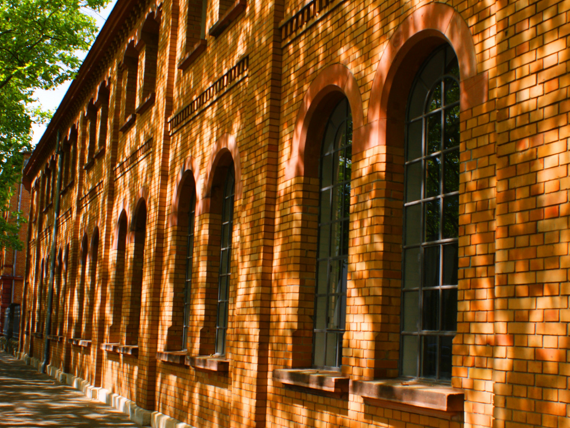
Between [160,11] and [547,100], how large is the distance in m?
10.9

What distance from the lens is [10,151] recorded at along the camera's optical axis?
2239 cm

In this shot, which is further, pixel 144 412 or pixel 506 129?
pixel 144 412

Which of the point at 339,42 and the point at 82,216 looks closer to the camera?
the point at 339,42

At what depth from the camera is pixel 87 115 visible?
20.9 metres

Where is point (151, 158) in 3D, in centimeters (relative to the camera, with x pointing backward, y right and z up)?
(-1324, -256, 106)

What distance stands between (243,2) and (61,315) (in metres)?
15.6

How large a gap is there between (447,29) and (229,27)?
17.2 ft

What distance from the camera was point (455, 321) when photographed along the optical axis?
523 cm

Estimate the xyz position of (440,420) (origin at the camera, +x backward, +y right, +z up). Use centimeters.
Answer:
(-481, 110, -146)

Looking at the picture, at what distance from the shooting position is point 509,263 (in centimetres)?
423

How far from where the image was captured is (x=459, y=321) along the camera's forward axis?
189 inches

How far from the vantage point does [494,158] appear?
4.59 meters

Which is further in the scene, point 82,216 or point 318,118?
point 82,216

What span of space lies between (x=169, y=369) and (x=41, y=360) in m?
15.8

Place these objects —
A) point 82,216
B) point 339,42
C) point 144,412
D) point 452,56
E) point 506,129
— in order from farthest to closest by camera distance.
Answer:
point 82,216 → point 144,412 → point 339,42 → point 452,56 → point 506,129

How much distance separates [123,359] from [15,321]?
25473 mm

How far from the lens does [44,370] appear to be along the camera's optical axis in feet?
74.7

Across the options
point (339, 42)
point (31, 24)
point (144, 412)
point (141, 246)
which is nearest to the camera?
point (339, 42)

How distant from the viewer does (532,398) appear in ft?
12.9

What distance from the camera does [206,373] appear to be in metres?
9.27

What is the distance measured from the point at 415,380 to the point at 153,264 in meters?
7.62

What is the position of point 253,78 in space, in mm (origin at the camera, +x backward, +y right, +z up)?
(-8652, -390, 1692)
